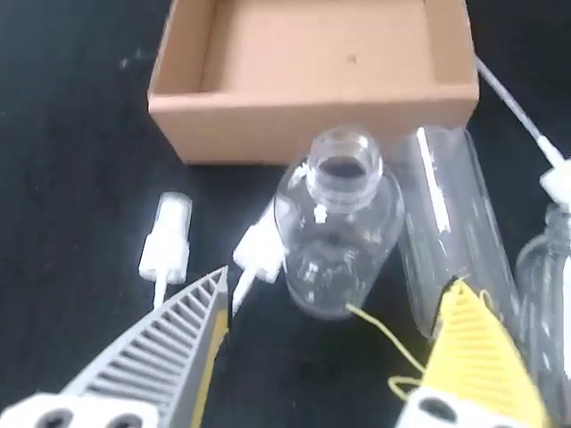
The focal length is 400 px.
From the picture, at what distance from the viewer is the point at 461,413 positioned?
0.074 meters

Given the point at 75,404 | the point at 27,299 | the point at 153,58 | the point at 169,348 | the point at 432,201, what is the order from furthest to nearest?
1. the point at 153,58
2. the point at 27,299
3. the point at 432,201
4. the point at 169,348
5. the point at 75,404

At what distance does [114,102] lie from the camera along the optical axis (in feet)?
0.968

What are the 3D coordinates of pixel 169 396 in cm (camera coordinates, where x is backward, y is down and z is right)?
(-8.3, 3.9, -2.1)

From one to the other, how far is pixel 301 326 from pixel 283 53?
181 mm

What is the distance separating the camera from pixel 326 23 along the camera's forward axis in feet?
0.932

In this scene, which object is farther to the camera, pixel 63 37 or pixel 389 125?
pixel 63 37

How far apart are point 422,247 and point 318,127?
0.077m

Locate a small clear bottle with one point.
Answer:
(343,232)

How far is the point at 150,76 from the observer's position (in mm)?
302

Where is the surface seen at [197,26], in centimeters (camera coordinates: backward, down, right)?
(-26.5, -11.8, -5.1)

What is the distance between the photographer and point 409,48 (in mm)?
264

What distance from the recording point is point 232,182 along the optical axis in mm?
247

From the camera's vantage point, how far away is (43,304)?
232 mm

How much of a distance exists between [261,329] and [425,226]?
94mm

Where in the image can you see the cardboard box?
[312, 134]

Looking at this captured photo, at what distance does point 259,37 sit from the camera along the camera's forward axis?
287 millimetres

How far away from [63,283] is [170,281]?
0.229 feet
